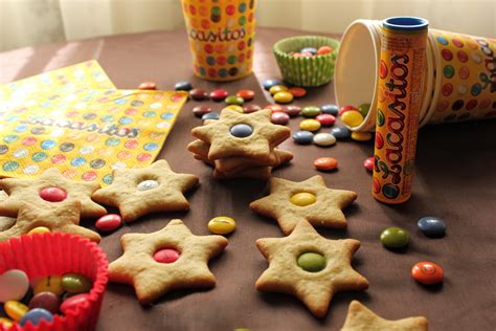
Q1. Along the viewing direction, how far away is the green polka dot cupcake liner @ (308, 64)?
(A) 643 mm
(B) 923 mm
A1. A

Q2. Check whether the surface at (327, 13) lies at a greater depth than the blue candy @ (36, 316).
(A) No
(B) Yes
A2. B

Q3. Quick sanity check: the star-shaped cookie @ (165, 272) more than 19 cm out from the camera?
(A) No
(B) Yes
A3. B

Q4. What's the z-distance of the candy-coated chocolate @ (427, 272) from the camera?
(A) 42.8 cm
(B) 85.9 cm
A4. A

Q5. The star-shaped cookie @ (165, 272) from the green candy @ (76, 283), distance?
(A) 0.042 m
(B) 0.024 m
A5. A

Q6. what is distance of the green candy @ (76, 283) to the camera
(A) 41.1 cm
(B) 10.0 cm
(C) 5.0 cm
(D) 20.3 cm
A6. A

